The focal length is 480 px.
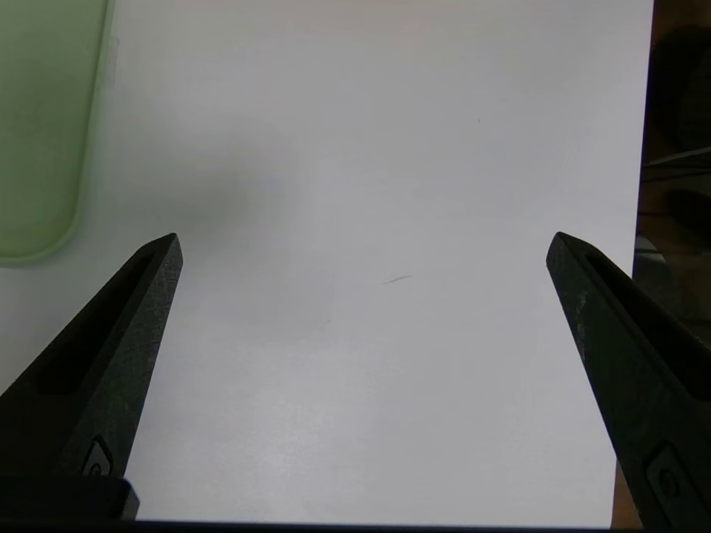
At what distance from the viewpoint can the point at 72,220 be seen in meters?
0.265

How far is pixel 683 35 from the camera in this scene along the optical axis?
1394 mm

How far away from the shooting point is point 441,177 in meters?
0.347

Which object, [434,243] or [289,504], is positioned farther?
[434,243]

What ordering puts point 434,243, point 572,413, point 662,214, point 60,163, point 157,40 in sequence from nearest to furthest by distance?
point 60,163 → point 157,40 → point 434,243 → point 572,413 → point 662,214

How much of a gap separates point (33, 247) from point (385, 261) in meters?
0.214

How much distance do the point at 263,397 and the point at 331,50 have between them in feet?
0.768

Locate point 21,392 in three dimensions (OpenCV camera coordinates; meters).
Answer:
(-0.050, 0.019, 0.068)

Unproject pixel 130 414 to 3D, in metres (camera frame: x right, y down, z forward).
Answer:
(-0.042, 0.028, 0.086)

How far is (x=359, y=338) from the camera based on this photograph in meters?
0.320

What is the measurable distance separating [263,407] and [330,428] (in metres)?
0.047

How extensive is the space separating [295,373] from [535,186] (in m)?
0.227

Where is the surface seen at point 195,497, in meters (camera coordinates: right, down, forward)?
(-0.097, 0.139, 0.281)

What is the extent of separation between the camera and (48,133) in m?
0.263

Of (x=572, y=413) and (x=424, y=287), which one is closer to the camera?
(x=424, y=287)

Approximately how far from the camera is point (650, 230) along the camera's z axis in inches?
58.34

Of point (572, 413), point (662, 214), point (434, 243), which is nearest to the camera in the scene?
point (434, 243)

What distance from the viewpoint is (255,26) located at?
309 millimetres

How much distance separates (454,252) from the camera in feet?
1.140

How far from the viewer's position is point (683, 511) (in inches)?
2.85

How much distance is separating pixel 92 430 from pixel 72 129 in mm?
257

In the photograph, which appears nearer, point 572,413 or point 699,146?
point 572,413

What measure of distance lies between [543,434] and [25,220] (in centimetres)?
37.4
